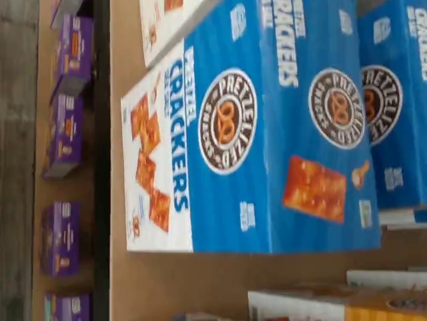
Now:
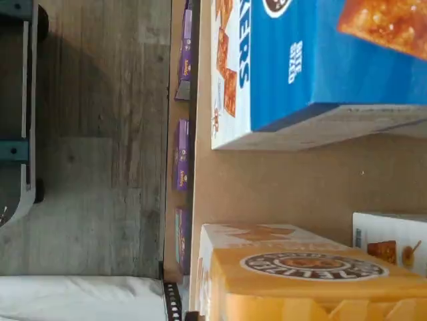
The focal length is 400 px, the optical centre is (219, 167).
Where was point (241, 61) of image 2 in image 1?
[176, 191]
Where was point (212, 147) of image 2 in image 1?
[128, 248]
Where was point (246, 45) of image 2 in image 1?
[182, 181]
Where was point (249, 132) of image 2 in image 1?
[191, 251]
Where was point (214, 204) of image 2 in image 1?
[131, 304]
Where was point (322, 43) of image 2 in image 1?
[273, 213]
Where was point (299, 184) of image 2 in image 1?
[204, 274]
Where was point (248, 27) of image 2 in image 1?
[184, 168]
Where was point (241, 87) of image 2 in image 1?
[178, 212]
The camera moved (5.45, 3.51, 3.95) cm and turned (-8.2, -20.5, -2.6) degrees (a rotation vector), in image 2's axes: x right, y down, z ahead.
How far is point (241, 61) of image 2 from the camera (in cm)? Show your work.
Same point in image 1: (176, 191)
Lens distortion: small
With the camera's turn undone = (176, 191) rotated by (8.2, 20.5, 2.6) degrees = (322, 134)
Parallax in x = 322 - 241 = 81 px
Pixels from centre = 322 - 219 = 103 px
Depth = (focal length * move right - pixels from centre * move ahead) / parallax = (400 * 5.45 - 103 * 3.95) / 81 = (2180 - 406.85) / 81 = 1773.15 / 81 = 21.9 cm
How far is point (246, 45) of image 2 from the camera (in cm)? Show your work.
Same point in image 1: (182, 181)
Lens distortion: small
With the camera's turn undone = (182, 181) rotated by (8.2, 20.5, 2.6) degrees = (329, 124)
Parallax in x = 329 - 246 = 83 px
Pixels from centre = 329 - 219 = 110 px
Depth = (focal length * move right - pixels from centre * move ahead) / parallax = (400 * 5.45 - 110 * 3.95) / 83 = (2180 - 434.5) / 83 = 1745.5 / 83 = 21.0 cm
